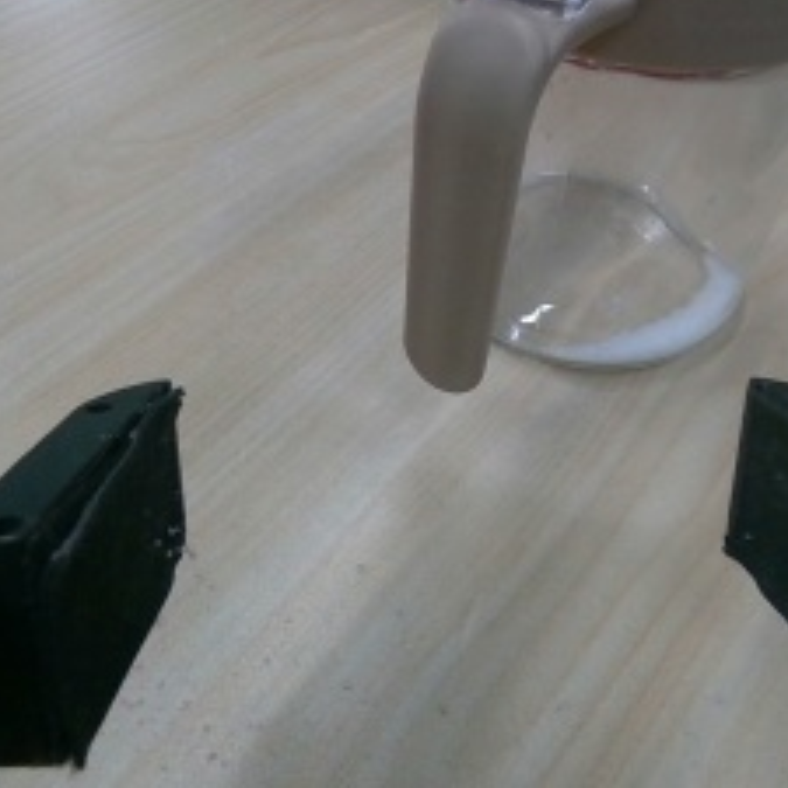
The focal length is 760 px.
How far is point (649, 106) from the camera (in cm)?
13.4
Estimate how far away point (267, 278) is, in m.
0.203
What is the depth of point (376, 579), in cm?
14.8
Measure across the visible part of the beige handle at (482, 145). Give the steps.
True size ≈ 5.9 cm
Edge pixels: (406, 332), (538, 11)
Size in pixels = √((538 - 406)² + (332 - 11)²) = 347 px
